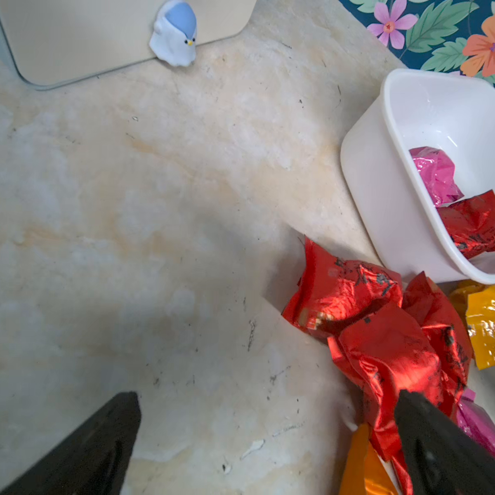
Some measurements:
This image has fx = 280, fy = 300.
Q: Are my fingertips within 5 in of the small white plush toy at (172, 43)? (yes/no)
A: No
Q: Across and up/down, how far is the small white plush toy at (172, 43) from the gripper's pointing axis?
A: Left: 6.2 cm, then up: 11.6 cm
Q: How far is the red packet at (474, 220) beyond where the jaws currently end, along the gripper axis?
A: 16.6 cm
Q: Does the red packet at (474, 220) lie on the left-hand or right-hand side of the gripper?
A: Right
